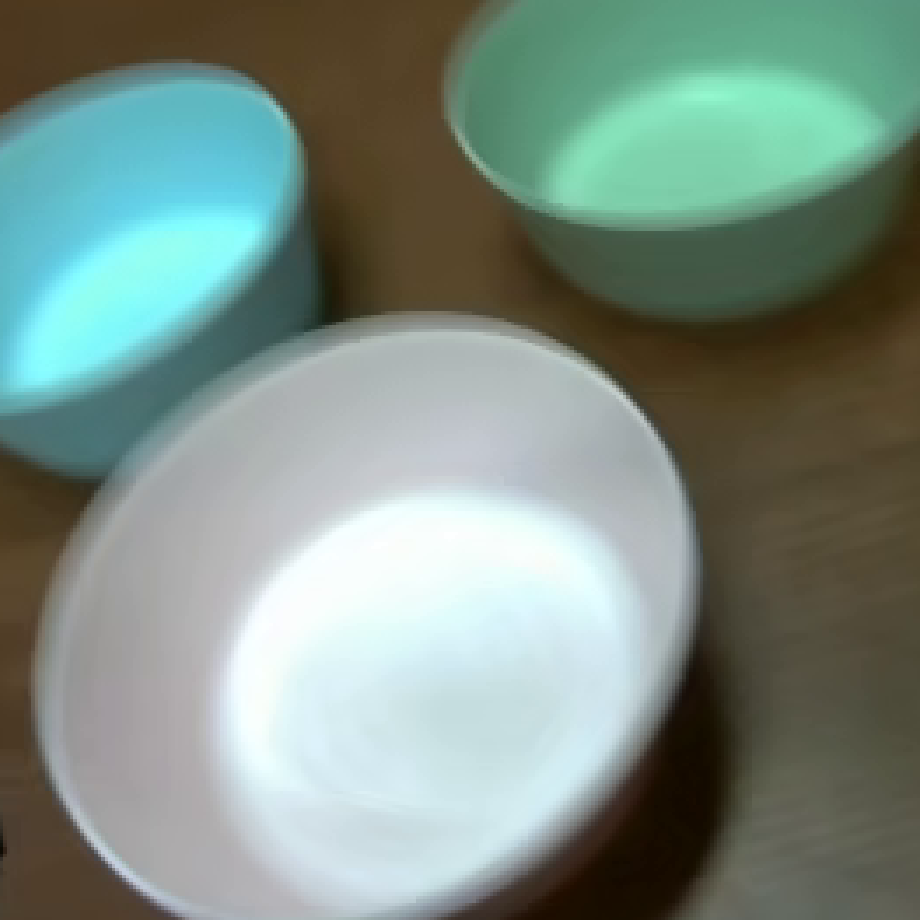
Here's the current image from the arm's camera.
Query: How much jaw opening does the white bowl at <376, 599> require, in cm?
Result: Approximately 11.7cm.
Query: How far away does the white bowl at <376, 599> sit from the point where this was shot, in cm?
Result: Around 24.6cm.
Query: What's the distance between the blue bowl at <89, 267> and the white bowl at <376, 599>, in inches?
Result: Best guess: 6.3in.
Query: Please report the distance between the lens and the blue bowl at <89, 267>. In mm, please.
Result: Roughly 340mm.
